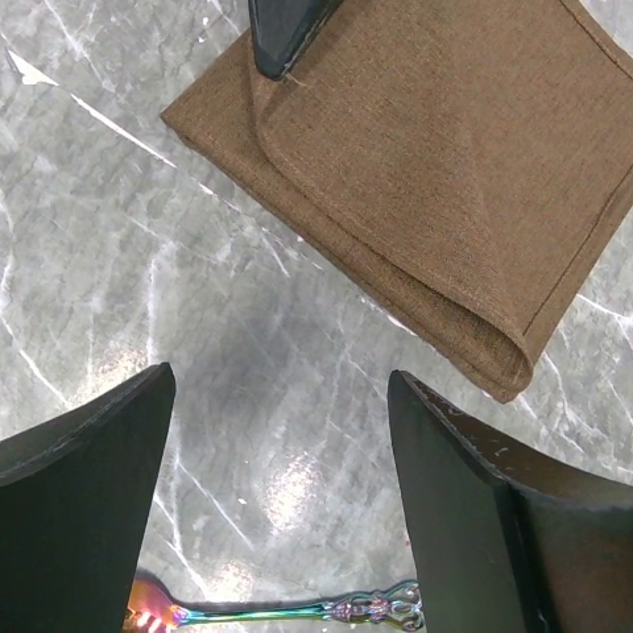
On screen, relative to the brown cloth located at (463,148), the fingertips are lower.
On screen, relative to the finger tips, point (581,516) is lower.
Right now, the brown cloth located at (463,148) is 22cm from the gripper tips.
